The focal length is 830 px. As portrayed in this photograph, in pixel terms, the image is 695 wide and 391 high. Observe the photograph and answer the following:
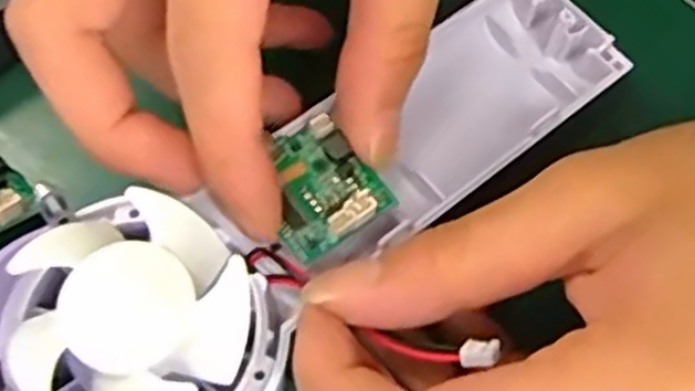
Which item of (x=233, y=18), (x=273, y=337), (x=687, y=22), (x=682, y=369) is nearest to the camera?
(x=682, y=369)

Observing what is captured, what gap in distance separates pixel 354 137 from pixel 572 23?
2.98 inches

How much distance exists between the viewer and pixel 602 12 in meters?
0.350

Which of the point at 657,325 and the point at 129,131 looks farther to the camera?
the point at 129,131

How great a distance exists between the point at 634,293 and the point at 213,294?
0.081m

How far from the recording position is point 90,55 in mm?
173

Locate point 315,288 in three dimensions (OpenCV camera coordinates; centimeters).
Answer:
(-0.7, 2.0, 17.9)

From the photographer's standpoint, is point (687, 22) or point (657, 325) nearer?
point (657, 325)

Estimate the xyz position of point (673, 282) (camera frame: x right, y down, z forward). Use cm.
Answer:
(5.8, 1.5, 14.6)

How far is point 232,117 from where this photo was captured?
169 mm

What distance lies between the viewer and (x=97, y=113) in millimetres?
177

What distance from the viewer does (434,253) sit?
174 mm

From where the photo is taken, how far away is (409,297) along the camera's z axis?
0.171 meters

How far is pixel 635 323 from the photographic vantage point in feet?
0.475

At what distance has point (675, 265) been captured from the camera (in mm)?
148

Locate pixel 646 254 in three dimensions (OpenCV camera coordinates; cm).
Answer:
(5.5, 1.1, 15.2)

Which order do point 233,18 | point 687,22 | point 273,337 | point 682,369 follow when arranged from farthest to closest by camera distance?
1. point 687,22
2. point 273,337
3. point 233,18
4. point 682,369

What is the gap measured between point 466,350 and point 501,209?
31 millimetres

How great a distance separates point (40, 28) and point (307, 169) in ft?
0.221

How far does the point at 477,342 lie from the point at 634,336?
3.4 centimetres

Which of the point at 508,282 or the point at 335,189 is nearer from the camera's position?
the point at 508,282

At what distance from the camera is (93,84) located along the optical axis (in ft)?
0.575
